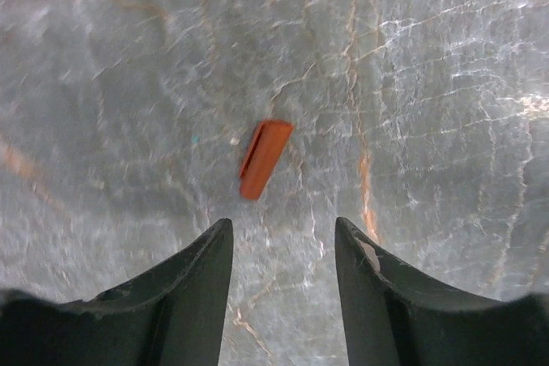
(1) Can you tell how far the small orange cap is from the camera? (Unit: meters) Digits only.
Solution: 0.164
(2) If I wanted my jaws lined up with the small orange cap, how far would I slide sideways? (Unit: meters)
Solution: left: 0.008
